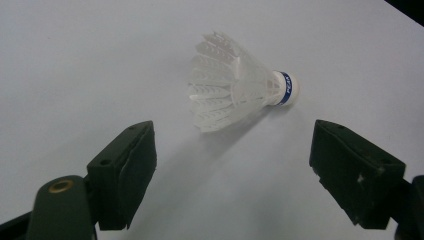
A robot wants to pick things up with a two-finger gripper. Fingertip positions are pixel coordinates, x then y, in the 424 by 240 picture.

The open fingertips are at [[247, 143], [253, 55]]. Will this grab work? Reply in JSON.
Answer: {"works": true}

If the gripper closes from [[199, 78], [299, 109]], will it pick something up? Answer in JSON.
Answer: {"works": false, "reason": "slips"}

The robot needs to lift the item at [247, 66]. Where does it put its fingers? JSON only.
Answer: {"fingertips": [[250, 52], [250, 147]]}

